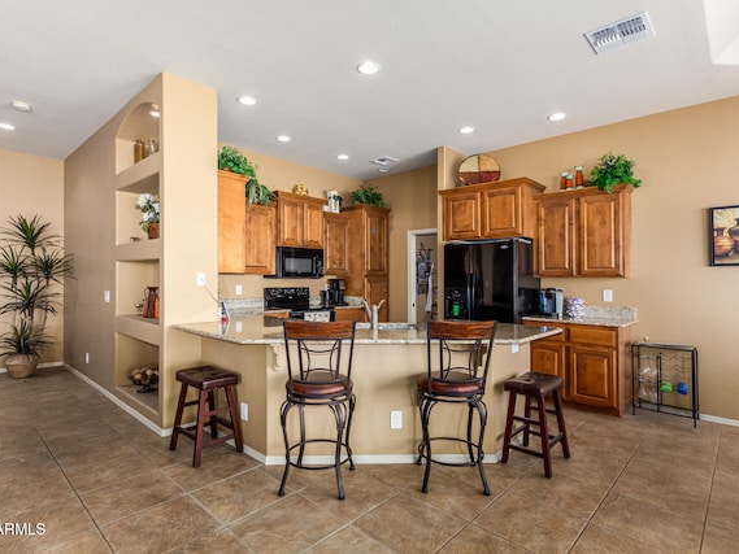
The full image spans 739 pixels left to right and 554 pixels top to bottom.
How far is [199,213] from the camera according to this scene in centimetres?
364

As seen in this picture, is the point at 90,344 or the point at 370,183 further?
the point at 370,183

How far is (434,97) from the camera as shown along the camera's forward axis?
3.91 metres

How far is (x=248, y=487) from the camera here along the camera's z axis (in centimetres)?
266

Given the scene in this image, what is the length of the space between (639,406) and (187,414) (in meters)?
4.29

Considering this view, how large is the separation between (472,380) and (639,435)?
2.03 m

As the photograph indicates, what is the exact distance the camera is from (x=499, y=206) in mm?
4827

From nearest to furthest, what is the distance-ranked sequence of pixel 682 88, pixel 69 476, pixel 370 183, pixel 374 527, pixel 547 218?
1. pixel 374 527
2. pixel 69 476
3. pixel 682 88
4. pixel 547 218
5. pixel 370 183

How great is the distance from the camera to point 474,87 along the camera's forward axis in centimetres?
370

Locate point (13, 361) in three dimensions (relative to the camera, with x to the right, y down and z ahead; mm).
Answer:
(-4390, 1040, 5250)

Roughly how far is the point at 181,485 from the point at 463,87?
3716 millimetres

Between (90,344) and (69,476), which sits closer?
(69,476)

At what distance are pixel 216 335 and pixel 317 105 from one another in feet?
7.87

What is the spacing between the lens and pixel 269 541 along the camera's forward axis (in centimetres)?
212

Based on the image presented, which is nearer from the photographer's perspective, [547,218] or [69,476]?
[69,476]

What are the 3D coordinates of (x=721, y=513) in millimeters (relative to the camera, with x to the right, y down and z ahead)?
(1968, 1322, 2388)

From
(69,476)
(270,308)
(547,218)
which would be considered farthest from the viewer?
(270,308)

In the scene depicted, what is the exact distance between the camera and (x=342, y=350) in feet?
10.00

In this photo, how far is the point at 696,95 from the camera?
12.6ft

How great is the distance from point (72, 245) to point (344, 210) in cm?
374

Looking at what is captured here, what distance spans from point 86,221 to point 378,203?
12.8 feet

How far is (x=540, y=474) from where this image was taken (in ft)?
9.30

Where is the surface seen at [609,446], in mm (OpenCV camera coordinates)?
(1868, 1323, 3320)
